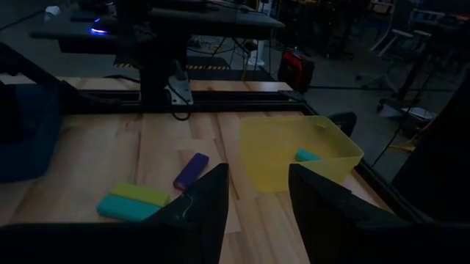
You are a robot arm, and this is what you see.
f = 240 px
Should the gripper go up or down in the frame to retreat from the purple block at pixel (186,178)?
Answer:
up
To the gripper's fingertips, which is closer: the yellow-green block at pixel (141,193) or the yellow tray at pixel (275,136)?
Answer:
yellow-green block
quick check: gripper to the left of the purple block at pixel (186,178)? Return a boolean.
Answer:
False
